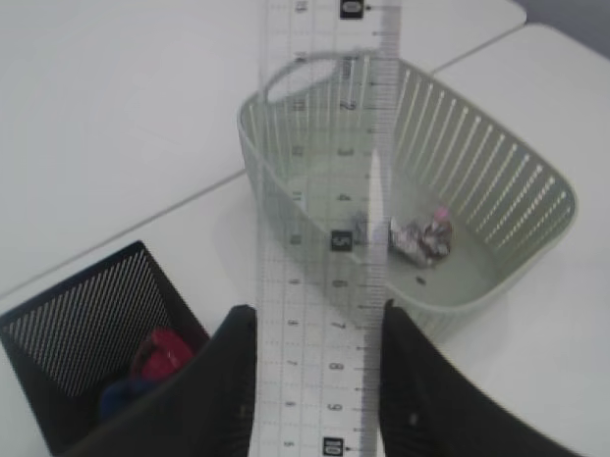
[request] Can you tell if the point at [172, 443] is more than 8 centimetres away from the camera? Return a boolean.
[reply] false
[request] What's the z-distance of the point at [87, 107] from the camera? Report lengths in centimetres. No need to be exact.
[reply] 46 centimetres
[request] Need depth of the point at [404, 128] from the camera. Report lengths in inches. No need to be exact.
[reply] 16 inches
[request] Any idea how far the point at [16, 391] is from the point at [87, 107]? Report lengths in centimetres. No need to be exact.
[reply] 26 centimetres
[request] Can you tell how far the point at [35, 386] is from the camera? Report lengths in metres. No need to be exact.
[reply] 0.23 metres
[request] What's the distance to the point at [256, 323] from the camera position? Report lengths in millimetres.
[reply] 110 millimetres
